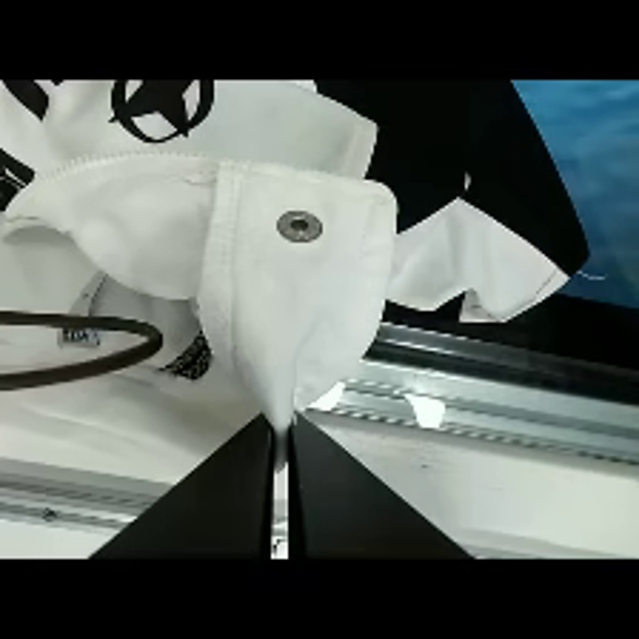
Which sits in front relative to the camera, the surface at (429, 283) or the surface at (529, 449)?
The surface at (429, 283)
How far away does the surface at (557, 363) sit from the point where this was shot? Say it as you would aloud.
Three hundred ninety-six millimetres
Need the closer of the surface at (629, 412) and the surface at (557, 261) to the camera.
The surface at (557, 261)
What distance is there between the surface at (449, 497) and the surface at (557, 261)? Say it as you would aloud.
One hundred seventy millimetres
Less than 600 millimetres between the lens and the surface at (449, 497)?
Yes
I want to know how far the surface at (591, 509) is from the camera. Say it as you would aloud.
Four hundred thirty-five millimetres
